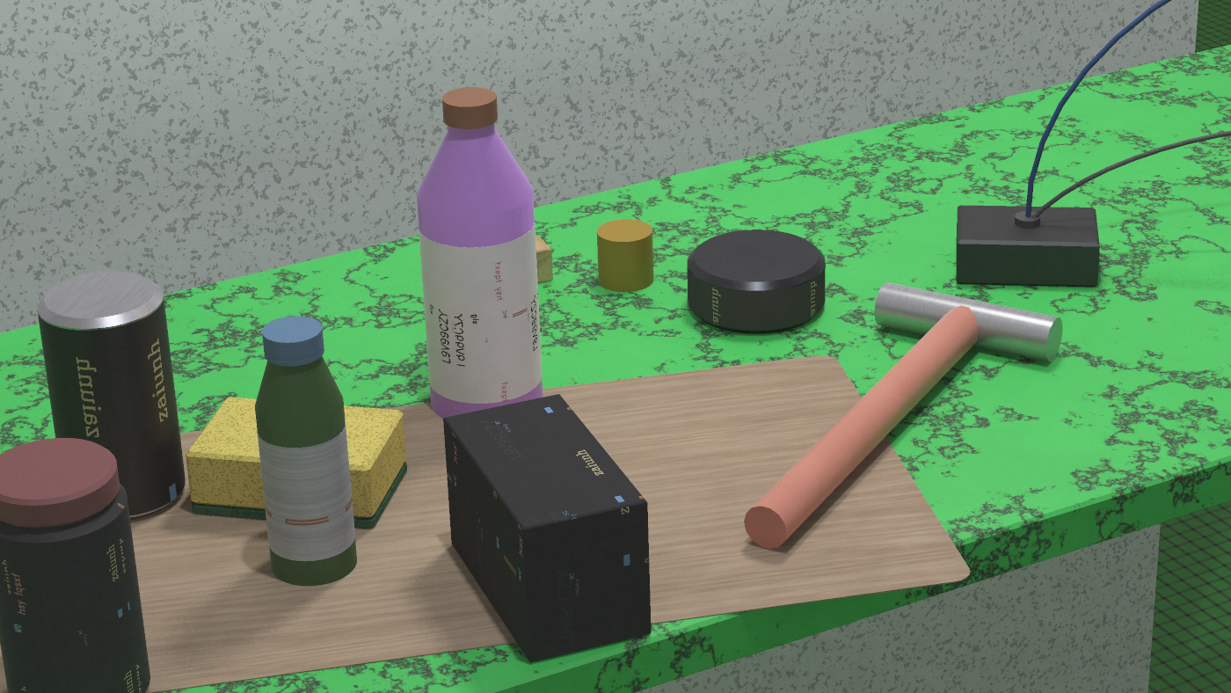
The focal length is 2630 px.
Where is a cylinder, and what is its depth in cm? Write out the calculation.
Position in the image: (625, 255)
Edge pixels: (624, 219), (626, 291)
Apparent span = sqrt((626 - 624)^2 + (291 - 219)^2) = 72 px
True span: about 4.6 cm
Depth = focal length * true span / apparent span = 2630 * 4.6 / 72 = 168.0 cm
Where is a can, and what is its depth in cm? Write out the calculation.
Position in the image: (756, 281)
Edge pixels: (688, 281), (825, 281)
Apparent span = 825 - 688 = 137 px
True span: about 8.4 cm
Depth = focal length * true span / apparent span = 2630 * 8.4 / 137 = 161.3 cm
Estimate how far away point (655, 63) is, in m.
2.00
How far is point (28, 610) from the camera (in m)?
1.21
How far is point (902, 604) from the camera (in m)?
1.37
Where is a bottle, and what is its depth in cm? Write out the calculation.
Position in the image: (304, 457)
Edge pixels: (290, 316), (316, 585)
Apparent span = sqrt((316 - 290)^2 + (585 - 316)^2) = 270 px
True span: about 14.2 cm
Depth = focal length * true span / apparent span = 2630 * 14.2 / 270 = 138.3 cm
